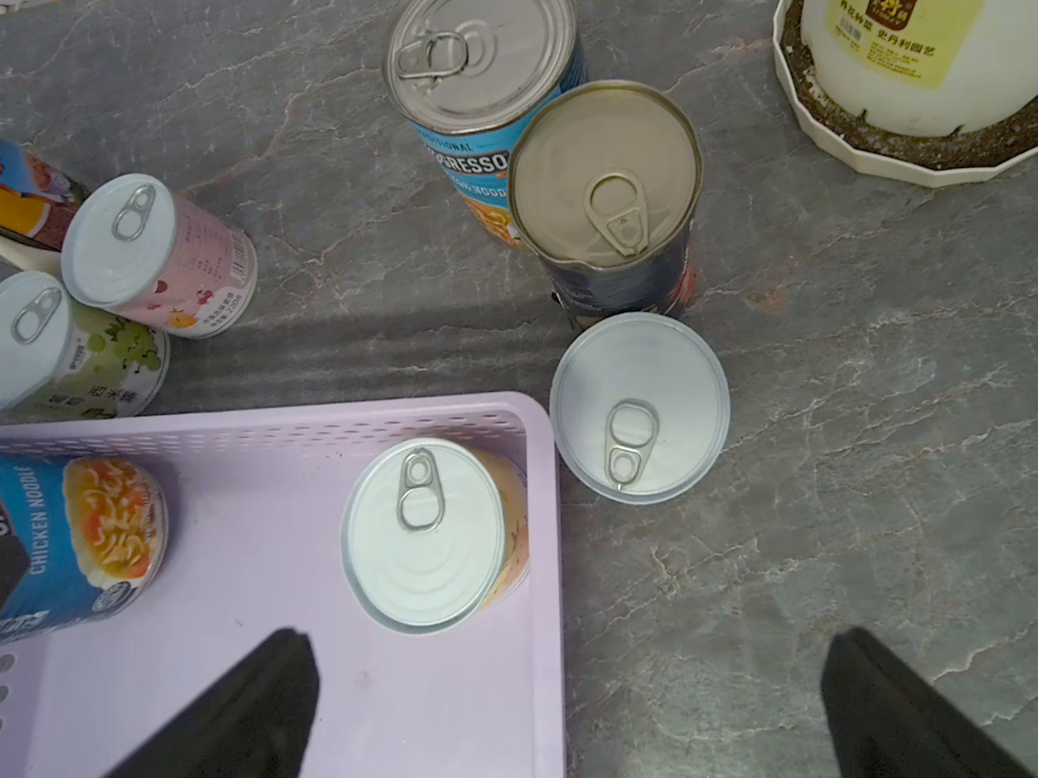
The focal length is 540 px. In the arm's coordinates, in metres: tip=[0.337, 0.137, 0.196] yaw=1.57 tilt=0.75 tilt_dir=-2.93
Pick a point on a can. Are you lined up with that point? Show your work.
Can: pixel (481, 56)
Going straight down, the gripper lands at: (635, 572)
Gap right in the picture ≈ -0.051 m
Gap up in the picture ≈ 0.196 m
Picture right, in the arm's axes = (cos(yaw), sin(yaw)) = (cos(1.57), sin(1.57)) = (0.001, 1.000)
Picture up, in the arm's axes = (-sin(yaw), cos(yaw)) = (-1.000, 0.001)
Move = gap right × picture right + gap up × picture up = -0.051 × (0.001, 1.000) + 0.196 × (-1.000, 0.001) = (-0.196, -0.051) m
New position = tip + move = (0.337, 0.137) + (-0.196, -0.051) = (0.141, 0.086) m
Length of the move = √((-0.196)² + (-0.051)²) = 0.203 m
Lined up (within 0.02 m)? 0.203 ≥ 0.02, so no
